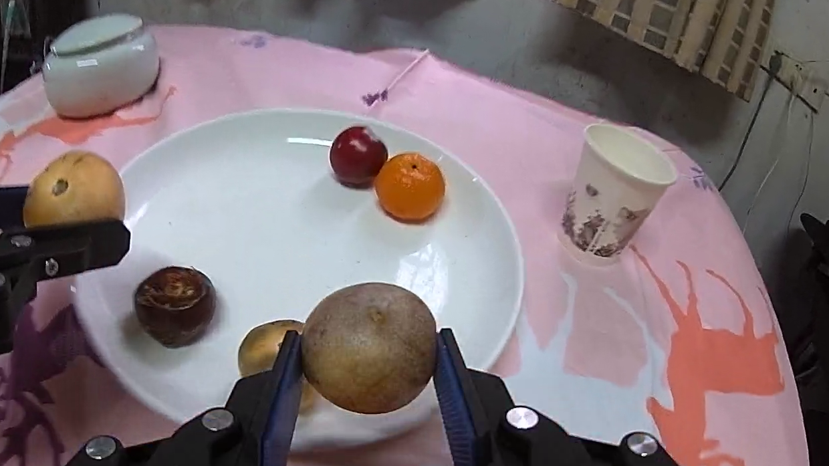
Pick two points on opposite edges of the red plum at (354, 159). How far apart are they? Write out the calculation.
Actual size ≈ 4.2 cm
Edges: (340, 183), (371, 131)
Apparent size = sqrt((371 - 340)^2 + (183 - 131)^2) = 61 px
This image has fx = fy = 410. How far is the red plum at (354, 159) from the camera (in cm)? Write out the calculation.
Distance from the camera = focal length * actual size / apparent size = 410 * 4.2 / 61 = 28.2 cm
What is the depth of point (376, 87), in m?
0.414
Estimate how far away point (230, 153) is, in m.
0.290
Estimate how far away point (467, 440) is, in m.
0.073
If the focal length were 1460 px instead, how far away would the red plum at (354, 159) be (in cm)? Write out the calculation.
Distance from the camera = focal length * actual size / apparent size = 1460 * 4.2 / 61 = 100.5 cm
